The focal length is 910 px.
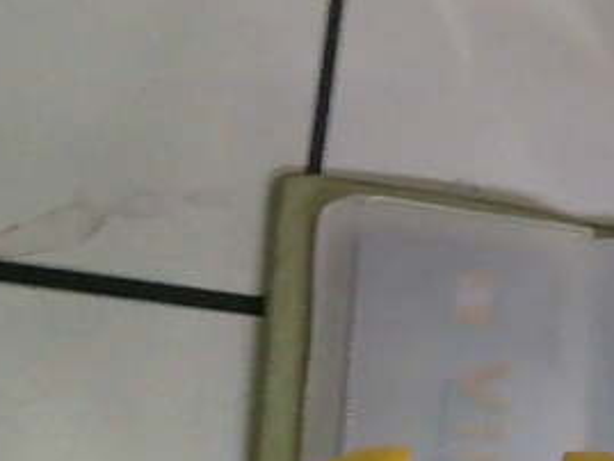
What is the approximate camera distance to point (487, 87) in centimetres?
20.6

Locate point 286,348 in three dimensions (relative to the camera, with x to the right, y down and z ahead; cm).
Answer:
(-0.3, 2.2, 17.3)

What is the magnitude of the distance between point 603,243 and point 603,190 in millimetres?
21

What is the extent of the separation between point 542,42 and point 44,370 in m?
0.13

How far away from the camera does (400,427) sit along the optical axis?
0.574 ft

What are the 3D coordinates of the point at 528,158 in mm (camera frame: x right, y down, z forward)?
(52, -17, 209)

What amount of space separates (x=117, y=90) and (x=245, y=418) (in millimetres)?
64

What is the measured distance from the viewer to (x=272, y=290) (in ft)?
0.58

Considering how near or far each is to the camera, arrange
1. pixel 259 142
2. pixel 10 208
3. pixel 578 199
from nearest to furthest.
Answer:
pixel 10 208 < pixel 259 142 < pixel 578 199

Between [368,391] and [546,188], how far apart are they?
71 mm

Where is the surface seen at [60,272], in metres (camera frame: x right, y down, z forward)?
(-0.041, 0.007, 0.162)

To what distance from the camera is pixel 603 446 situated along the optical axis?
7.73 inches

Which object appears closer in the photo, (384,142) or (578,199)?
(384,142)

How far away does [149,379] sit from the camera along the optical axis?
16.7 centimetres

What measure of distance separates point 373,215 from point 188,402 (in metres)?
0.05

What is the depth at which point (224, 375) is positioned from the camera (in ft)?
0.57

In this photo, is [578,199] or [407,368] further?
[578,199]

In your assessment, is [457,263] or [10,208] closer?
[10,208]

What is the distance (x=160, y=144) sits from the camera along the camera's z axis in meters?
0.17

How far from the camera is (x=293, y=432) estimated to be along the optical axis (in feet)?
0.56

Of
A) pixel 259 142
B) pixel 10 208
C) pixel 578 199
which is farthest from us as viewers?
pixel 578 199

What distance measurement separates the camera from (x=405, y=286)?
17.9cm

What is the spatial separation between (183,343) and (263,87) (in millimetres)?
51
